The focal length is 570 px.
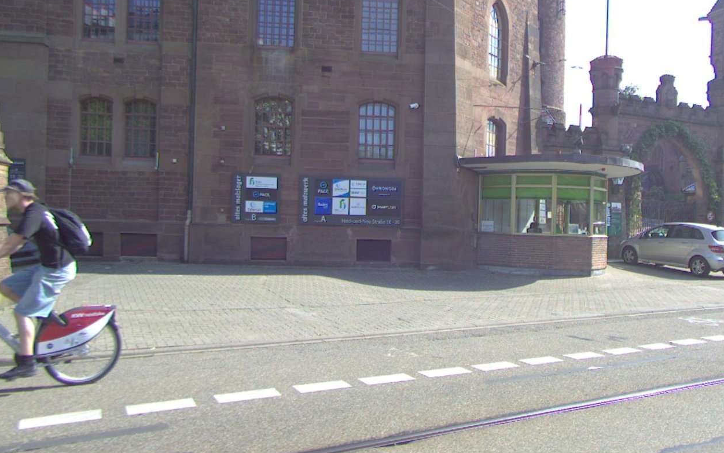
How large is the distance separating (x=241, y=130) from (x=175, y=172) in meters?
2.20

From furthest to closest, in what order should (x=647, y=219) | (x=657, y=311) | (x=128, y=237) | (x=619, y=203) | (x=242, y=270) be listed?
(x=647, y=219), (x=619, y=203), (x=242, y=270), (x=657, y=311), (x=128, y=237)

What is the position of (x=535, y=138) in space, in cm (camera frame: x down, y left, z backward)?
(-308, -631, -2023)

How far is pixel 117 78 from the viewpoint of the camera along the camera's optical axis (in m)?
16.7

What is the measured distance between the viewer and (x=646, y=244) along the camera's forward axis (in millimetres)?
18846

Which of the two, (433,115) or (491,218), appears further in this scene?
(491,218)

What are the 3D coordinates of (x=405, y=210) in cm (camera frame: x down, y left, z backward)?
(-44, -128, -1657)

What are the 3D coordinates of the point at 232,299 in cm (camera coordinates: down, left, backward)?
(127, 229, -1047)

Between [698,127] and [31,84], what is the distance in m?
24.4

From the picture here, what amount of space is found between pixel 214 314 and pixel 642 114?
65.0 ft

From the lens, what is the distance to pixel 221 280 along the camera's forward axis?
12.7m

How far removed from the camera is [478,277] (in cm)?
1447

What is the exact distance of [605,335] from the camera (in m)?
7.87

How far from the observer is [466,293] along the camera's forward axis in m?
12.0

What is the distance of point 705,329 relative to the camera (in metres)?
8.25

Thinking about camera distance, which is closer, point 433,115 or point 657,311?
point 657,311

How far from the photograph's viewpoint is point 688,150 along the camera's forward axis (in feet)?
76.0

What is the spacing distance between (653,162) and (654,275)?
58.8 metres

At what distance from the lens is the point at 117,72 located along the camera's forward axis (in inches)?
657

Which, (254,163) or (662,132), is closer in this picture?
(254,163)

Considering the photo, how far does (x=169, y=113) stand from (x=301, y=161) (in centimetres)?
393

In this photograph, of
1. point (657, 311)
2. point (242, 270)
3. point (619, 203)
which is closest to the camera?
point (657, 311)

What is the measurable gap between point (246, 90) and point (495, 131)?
27.1 feet
